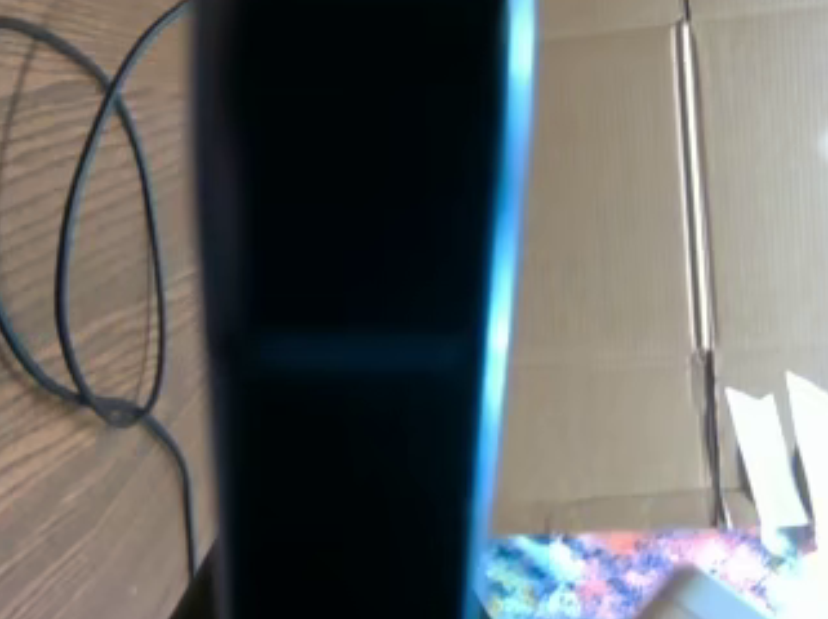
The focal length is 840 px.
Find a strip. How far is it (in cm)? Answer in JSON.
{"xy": [759, 429], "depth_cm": 99.6}
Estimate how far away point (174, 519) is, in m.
0.487
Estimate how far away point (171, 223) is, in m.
0.531
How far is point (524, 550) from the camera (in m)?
1.042
